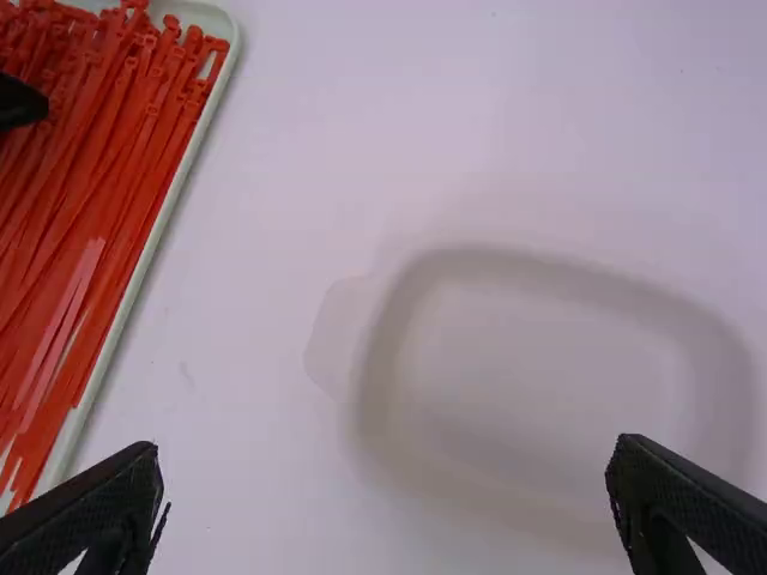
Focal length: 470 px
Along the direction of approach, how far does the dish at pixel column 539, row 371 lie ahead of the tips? Approx. 14.6 cm.
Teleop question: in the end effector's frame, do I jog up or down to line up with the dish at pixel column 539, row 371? Down.
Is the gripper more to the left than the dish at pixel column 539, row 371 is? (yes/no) yes
